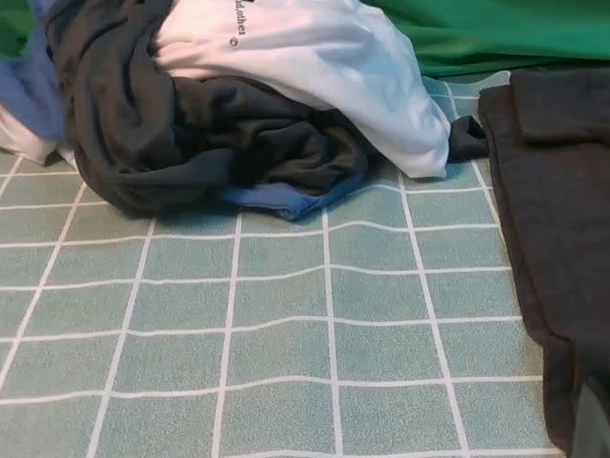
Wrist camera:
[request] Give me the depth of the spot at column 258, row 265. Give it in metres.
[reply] It's 0.42 m away.
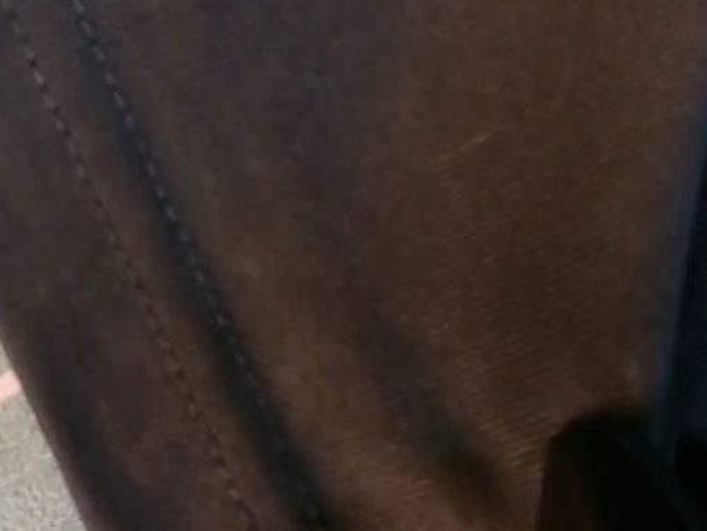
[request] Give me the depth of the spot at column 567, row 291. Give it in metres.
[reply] It's 0.13 m away.
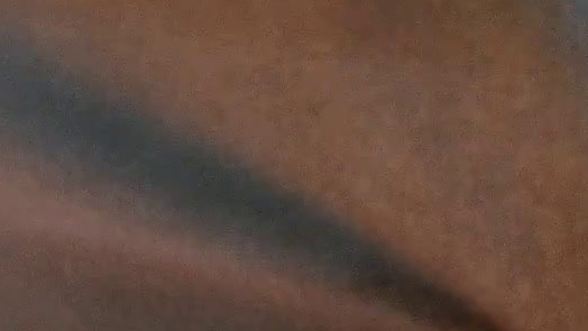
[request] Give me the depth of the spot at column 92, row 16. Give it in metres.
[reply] It's 0.12 m away.
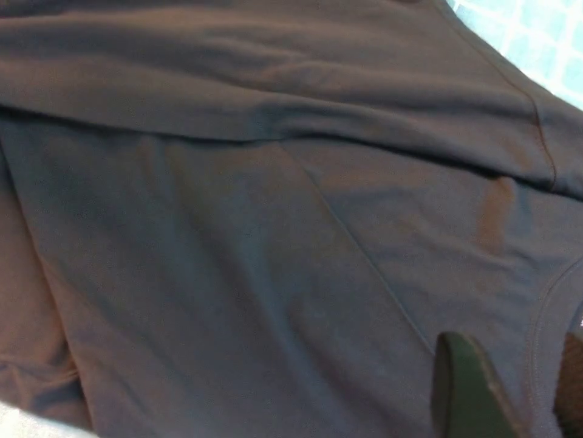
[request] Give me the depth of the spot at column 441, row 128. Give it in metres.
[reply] It's 0.41 m away.
